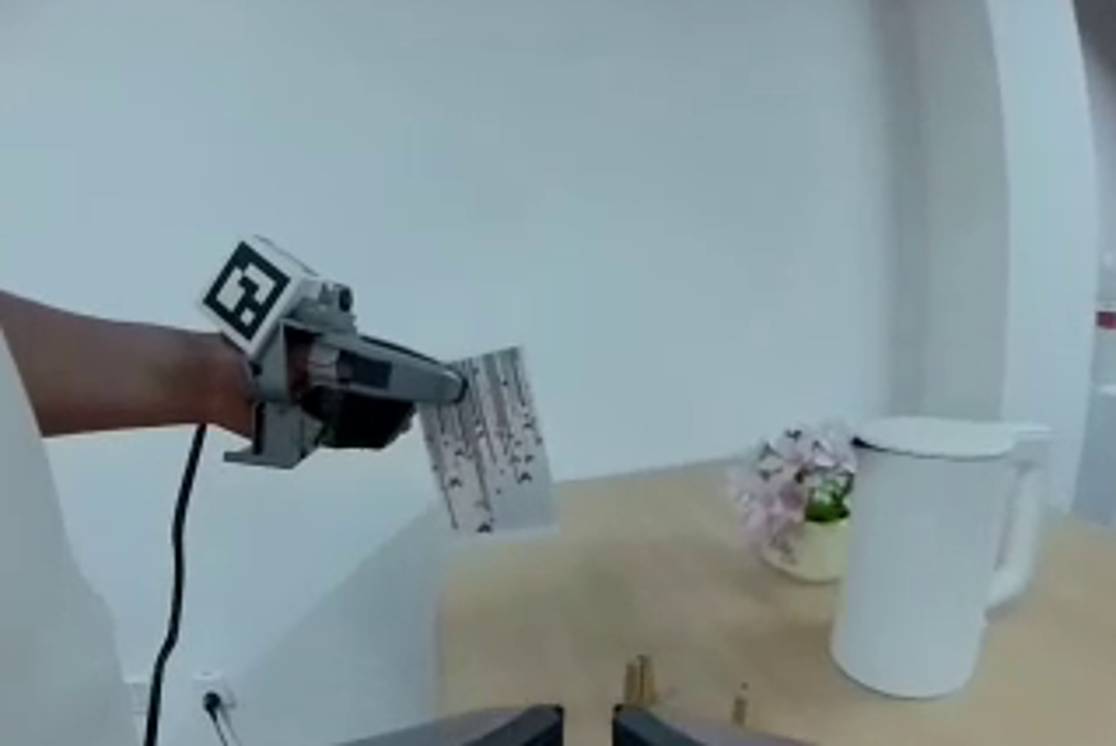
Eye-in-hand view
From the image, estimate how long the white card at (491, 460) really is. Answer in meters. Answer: 0.123
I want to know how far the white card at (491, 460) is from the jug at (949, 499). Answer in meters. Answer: 0.348
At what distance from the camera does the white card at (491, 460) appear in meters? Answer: 0.371
